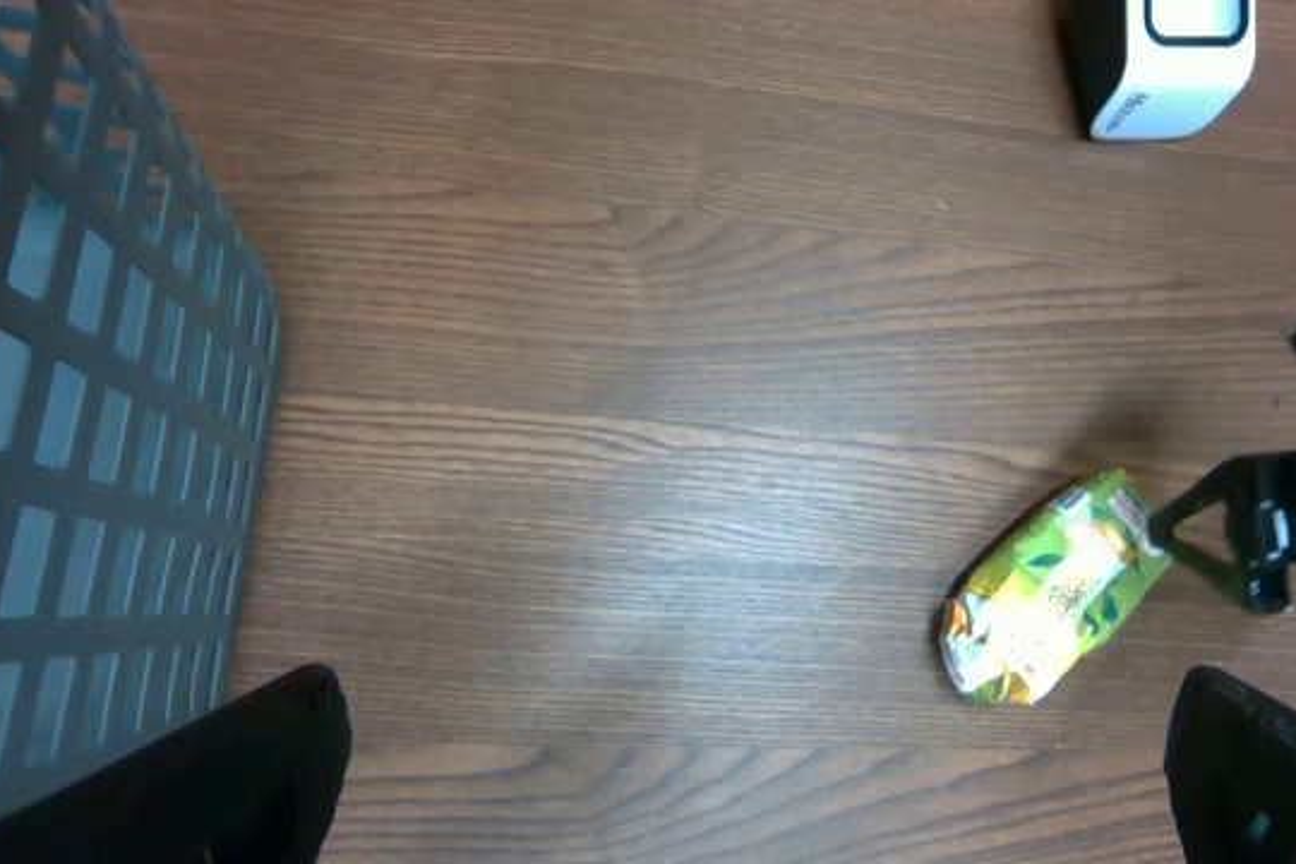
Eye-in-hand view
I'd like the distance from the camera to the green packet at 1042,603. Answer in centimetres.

The green packet at 1042,603 sits about 38.6 cm away.

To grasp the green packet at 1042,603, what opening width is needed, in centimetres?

6.8 cm, roughly.

